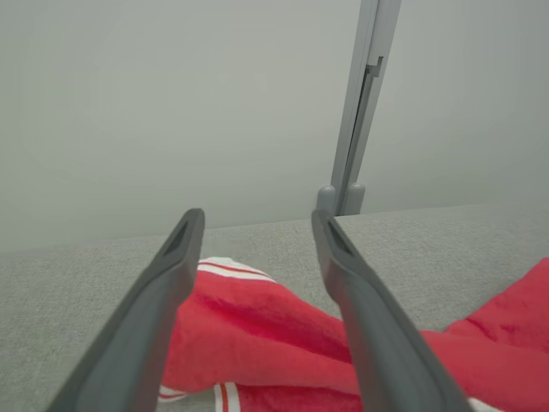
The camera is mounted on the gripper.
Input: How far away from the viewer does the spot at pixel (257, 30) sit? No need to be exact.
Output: 41 centimetres.
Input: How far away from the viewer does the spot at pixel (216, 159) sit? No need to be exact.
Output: 53 centimetres.
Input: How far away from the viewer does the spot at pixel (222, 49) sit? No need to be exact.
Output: 42 centimetres.
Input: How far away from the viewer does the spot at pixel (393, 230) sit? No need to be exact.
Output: 32 centimetres.
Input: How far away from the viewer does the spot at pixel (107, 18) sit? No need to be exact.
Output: 38 centimetres.
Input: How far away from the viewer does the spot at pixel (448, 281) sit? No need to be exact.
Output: 25 centimetres.
